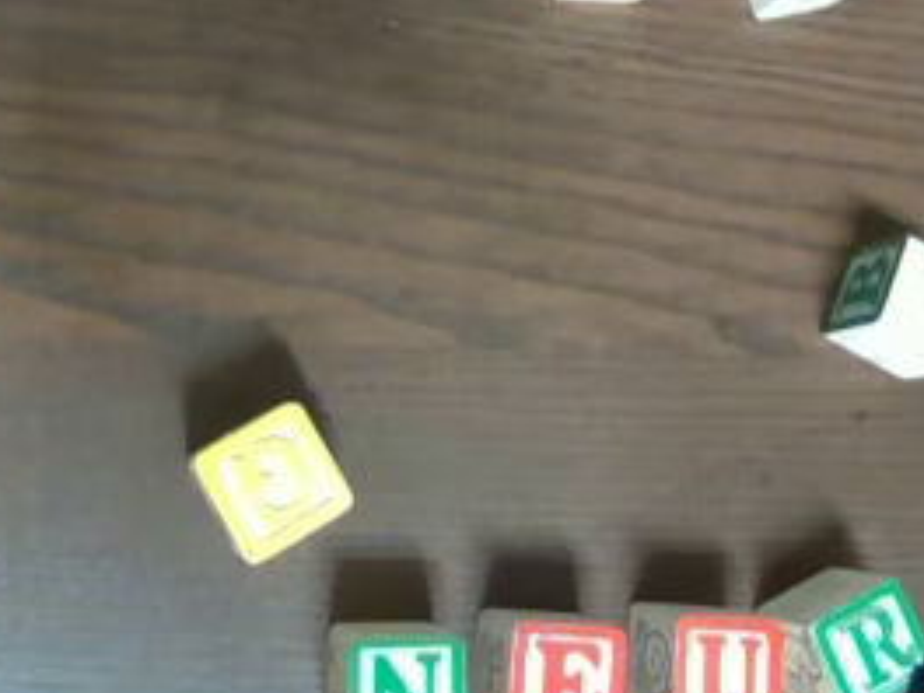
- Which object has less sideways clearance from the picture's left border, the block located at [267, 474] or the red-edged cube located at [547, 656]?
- The block.
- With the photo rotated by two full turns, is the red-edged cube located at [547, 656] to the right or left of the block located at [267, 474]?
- Right.
